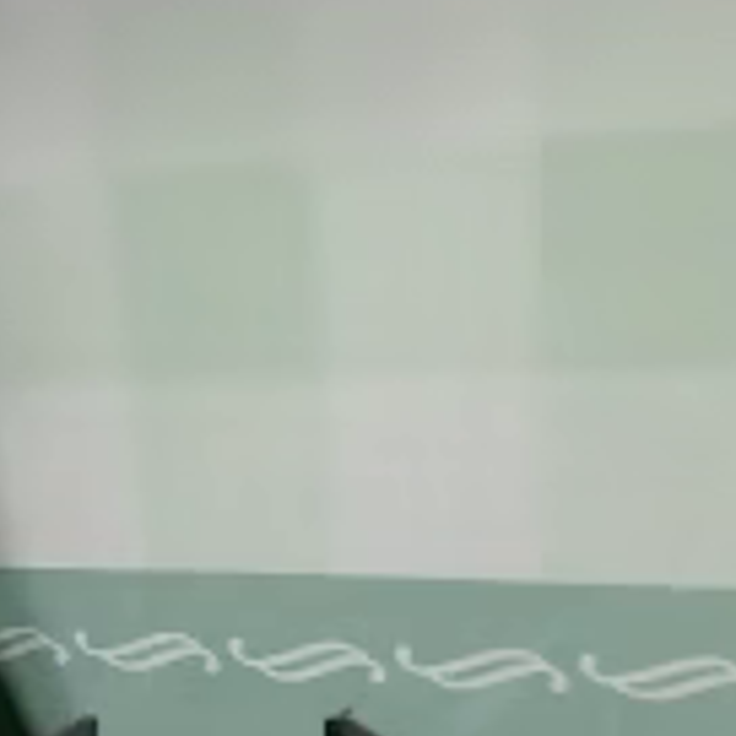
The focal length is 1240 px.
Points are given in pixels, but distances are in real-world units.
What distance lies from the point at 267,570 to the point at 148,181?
0.267ft

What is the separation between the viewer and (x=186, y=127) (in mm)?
233

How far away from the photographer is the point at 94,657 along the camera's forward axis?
0.265 metres

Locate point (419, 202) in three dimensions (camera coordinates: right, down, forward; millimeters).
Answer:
(9, -29, 229)

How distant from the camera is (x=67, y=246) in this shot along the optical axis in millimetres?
243

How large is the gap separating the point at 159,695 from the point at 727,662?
0.116 meters

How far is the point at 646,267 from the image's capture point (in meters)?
0.226

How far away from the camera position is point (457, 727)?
9.96 inches

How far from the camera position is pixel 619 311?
22.8 cm

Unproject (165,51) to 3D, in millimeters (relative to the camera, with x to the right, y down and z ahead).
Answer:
(-37, -57, 230)

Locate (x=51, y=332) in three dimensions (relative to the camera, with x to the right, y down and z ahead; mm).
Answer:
(-64, -8, 248)

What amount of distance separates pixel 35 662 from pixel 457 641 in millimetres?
95

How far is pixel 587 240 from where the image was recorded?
226mm

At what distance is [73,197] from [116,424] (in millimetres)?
46

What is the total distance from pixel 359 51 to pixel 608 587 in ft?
0.356

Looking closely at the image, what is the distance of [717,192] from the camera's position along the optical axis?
0.724ft

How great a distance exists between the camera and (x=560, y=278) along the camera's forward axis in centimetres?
22.8

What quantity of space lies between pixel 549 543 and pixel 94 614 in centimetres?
9.8
